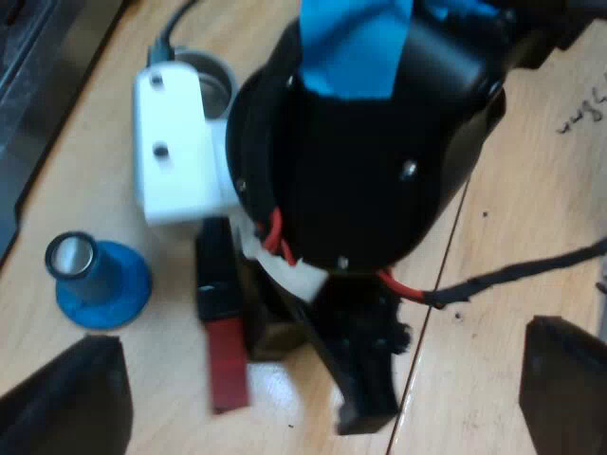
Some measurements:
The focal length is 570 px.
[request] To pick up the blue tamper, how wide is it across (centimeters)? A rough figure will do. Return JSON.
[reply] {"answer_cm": 5}
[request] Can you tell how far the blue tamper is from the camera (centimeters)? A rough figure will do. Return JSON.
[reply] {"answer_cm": 28}
